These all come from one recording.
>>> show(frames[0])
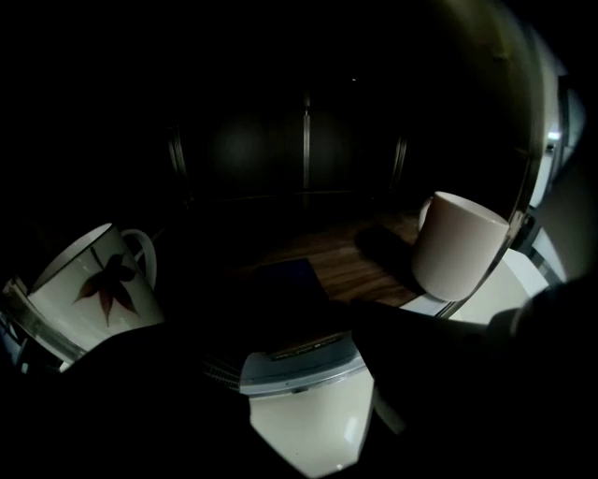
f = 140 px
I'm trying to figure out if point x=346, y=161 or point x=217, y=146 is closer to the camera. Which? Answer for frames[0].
point x=217, y=146
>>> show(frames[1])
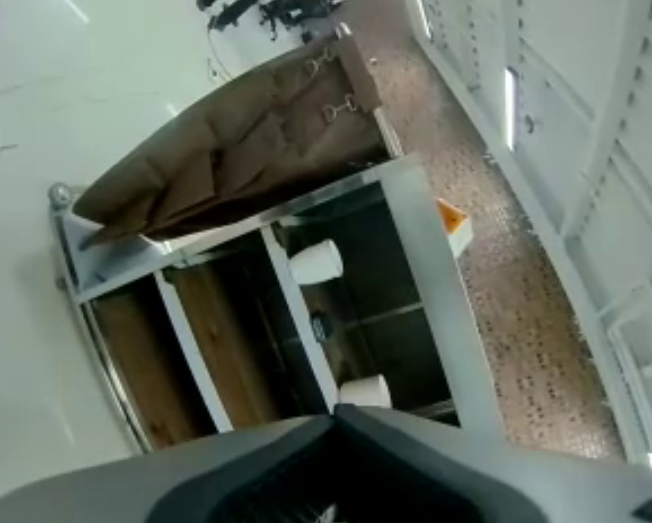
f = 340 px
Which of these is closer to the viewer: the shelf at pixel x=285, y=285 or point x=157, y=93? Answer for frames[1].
shelf at pixel x=285, y=285
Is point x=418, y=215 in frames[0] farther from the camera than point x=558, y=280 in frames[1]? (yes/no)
no
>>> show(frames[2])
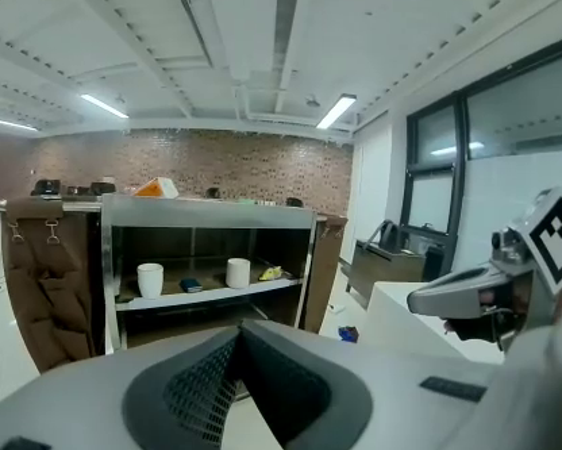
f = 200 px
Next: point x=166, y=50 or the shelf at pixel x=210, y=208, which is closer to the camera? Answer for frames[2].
shelf at pixel x=210, y=208
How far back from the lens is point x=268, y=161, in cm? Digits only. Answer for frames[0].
35.8
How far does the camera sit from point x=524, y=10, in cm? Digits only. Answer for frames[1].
265.2
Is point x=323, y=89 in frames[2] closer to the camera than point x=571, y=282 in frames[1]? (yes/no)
yes
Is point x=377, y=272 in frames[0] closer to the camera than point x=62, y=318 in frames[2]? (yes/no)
yes
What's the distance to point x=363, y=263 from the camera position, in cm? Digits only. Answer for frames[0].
15.6
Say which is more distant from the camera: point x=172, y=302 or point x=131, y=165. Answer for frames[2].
point x=131, y=165
